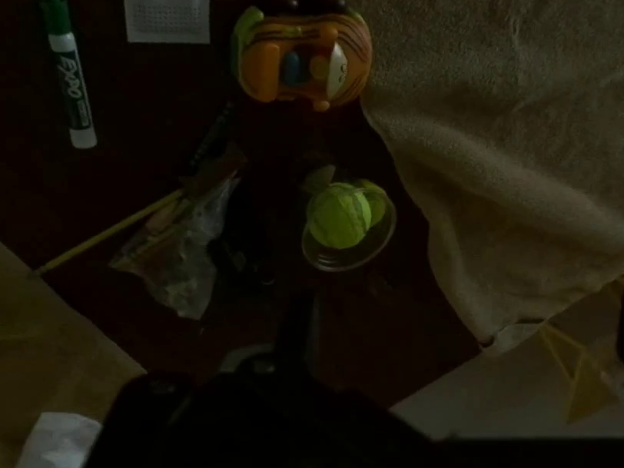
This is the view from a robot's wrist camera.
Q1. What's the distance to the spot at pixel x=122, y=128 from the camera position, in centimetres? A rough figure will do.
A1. 50 cm

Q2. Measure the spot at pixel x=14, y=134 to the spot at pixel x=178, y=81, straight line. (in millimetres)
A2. 135 mm

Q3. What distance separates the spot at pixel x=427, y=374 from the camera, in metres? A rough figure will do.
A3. 0.96 m

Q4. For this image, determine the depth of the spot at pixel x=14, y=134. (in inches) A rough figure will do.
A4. 19 in

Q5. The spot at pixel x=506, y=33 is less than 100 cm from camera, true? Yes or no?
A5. yes

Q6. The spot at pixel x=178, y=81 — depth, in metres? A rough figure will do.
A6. 0.49 m

